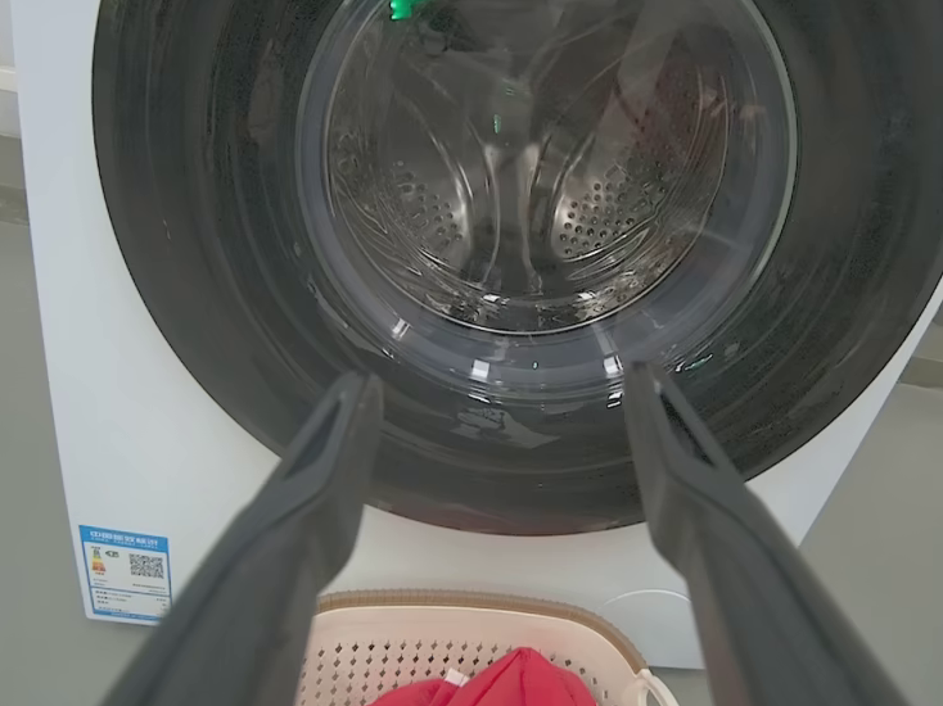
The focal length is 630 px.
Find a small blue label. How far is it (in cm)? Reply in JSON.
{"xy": [125, 556], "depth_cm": 46.9}
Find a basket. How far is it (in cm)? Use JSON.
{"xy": [393, 637], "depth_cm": 45.9}
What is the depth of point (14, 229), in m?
0.970
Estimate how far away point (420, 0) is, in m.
0.329
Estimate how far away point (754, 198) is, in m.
0.378
